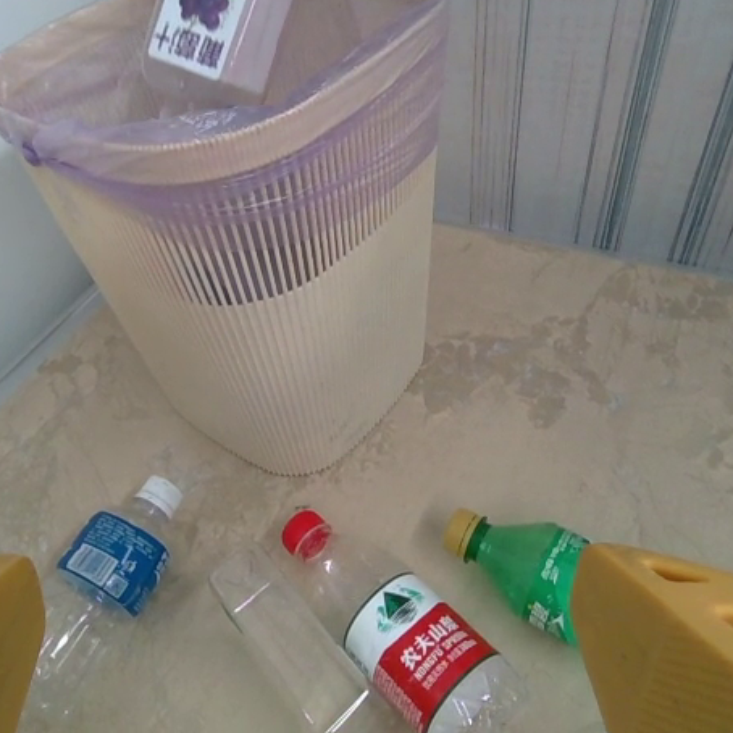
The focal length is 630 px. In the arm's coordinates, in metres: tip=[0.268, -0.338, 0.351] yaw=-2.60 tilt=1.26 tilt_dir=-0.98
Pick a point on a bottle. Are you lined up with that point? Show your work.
Bottle: at (428, 664)
Going straight down, the gripper lands: below the picture
Gap right in the picture ≈ 0.024 m
Gap up in the picture ≈ 0.075 m
Picture right, in the arm's axes = (cos(yaw), sin(yaw)) = (cos(-2.60), sin(-2.60)) = (-0.857, -0.516)
Picture up, in the arm's axes = (-sin(yaw), cos(yaw)) = (0.516, -0.857)
Move = gap right · picture right + gap up · picture up = 0.024 · (-0.857, -0.516) + 0.075 · (0.516, -0.857) = (0.018, -0.077) m
New position = tip + move = (0.268, -0.338) + (0.018, -0.077) = (0.286, -0.415) m
Length of the move = √(0.018² + (-0.077)²) = 0.079 m
Lined up (within 0.02 m)? 0.079 ≥ 0.02, so no
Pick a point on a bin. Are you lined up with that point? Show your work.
Bin: at (254, 241)
Going straight down, the gripper lands: below the picture
Gap right in the picture ≈ -0.036 m
Gap up in the picture ≈ 0.213 m
Picture right, in the arm's axes = (cos(yaw), sin(yaw)) = (cos(-2.60), sin(-2.60)) = (-0.857, -0.516)
Picture up, in the arm's axes = (-sin(yaw), cos(yaw)) = (0.516, -0.857)
Move = gap right · picture right + gap up · picture up = -0.036 · (-0.857, -0.516) + 0.213 · (0.516, -0.857) = (0.141, -0.164) m
New position = tip + move = (0.268, -0.338) + (0.141, -0.164) = (0.409, -0.502) m
Length of the move = √(0.141² + (-0.164)²) = 0.216 m
Lined up (within 0.02 m)? 0.216 ≥ 0.02, so no
